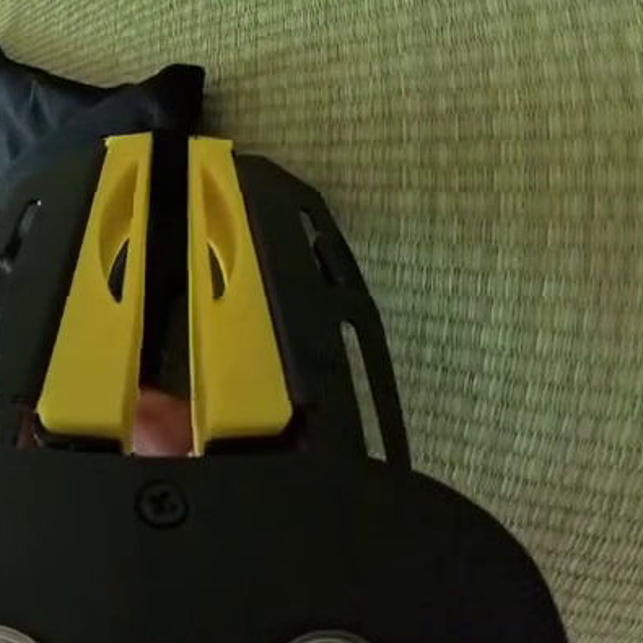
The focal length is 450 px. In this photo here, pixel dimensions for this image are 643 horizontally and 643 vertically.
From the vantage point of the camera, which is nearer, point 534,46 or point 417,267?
point 534,46

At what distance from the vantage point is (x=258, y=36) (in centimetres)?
19.0

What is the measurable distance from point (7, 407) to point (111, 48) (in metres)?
0.285

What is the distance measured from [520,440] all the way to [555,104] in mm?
118

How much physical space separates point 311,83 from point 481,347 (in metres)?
0.128

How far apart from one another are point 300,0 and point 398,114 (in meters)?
0.074

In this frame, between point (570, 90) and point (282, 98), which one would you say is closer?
point (570, 90)

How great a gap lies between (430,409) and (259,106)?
0.501 ft

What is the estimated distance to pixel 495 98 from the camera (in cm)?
15.2

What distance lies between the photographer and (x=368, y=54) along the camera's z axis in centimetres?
16.8

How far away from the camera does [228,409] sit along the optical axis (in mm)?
70

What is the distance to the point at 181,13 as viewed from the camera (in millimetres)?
208

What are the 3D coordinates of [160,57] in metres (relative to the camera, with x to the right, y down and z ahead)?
(-0.090, -0.152, 0.223)

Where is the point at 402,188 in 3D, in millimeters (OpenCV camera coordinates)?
(33, -49, 177)

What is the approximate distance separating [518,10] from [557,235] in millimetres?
80

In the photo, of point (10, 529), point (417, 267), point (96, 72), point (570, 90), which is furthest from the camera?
point (96, 72)

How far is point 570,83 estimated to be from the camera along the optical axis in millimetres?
139

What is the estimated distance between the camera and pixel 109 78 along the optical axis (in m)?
0.249

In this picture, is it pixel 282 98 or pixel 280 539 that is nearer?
pixel 280 539

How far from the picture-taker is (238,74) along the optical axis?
0.200 metres

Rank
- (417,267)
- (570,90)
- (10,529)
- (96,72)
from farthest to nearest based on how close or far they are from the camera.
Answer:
(96,72), (417,267), (570,90), (10,529)

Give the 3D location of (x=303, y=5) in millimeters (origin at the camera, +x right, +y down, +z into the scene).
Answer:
(0, -140, 175)

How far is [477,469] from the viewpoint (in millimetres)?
184
